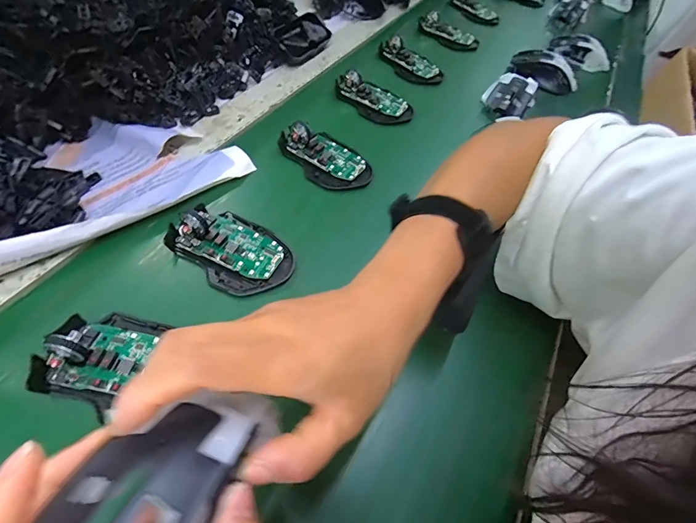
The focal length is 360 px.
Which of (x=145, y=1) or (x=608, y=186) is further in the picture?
(x=145, y=1)

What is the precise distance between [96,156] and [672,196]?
479mm

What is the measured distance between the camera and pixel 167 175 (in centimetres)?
37.3

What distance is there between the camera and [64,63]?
0.39 meters

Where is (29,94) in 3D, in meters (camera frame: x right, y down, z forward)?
(-0.317, -0.166, 0.362)

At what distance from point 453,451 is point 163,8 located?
1.918 ft

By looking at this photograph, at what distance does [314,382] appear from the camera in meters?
0.16

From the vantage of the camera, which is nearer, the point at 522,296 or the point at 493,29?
the point at 522,296

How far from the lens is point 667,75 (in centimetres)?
65.5

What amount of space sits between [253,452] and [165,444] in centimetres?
3.6

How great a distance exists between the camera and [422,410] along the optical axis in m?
0.31

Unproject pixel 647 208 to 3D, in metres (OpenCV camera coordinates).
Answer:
(0.172, -0.031, 0.208)

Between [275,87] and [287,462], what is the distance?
0.47 meters

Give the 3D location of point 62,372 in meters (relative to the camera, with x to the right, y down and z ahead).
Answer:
(-0.196, 0.076, 0.249)

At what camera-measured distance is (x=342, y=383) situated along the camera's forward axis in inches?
6.60

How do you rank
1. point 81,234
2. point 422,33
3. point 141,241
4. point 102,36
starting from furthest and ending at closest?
point 422,33 → point 102,36 → point 141,241 → point 81,234

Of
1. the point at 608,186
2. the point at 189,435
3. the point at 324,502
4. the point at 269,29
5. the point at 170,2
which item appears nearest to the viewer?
the point at 189,435

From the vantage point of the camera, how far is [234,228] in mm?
344

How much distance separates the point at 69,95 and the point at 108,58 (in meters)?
0.06

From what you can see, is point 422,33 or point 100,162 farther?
point 422,33

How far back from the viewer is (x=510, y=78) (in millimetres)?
550

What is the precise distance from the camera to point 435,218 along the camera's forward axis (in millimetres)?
236

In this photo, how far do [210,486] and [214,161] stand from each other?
33.1 centimetres
